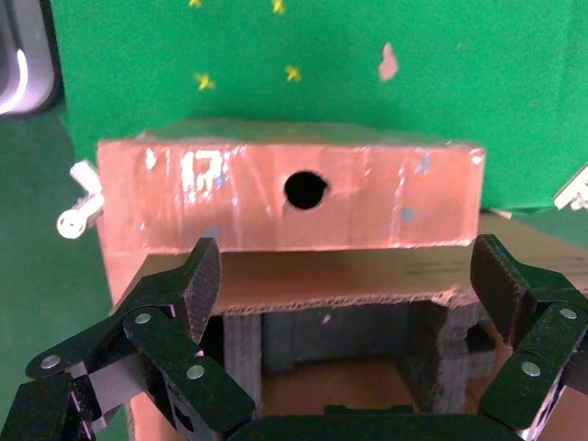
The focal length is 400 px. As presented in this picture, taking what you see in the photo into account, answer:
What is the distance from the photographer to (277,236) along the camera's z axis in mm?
198

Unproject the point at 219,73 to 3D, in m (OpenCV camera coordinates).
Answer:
(-0.068, -0.134, 0.373)

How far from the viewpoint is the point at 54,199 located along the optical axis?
1.323 ft

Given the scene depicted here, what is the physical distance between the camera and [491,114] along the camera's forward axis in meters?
0.398

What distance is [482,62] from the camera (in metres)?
0.383

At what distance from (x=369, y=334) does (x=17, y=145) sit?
422mm

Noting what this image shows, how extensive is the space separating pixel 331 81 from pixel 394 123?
75 mm

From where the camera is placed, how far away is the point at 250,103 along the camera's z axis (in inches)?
15.01

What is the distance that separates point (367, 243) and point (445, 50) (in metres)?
0.273

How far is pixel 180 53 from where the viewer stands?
1.202ft

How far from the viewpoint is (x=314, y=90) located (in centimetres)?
38.1

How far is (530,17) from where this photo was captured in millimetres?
376

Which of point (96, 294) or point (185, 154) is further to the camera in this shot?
point (96, 294)

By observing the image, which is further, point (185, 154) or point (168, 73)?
point (168, 73)

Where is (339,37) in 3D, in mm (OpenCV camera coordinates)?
(43, -170, 369)

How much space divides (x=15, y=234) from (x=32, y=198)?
4.2 cm

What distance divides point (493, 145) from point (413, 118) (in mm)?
94

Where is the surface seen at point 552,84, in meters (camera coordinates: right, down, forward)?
(0.267, -0.140, 0.394)

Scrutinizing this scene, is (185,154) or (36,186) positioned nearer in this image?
(185,154)

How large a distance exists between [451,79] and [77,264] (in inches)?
16.51

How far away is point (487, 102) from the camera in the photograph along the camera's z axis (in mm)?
394
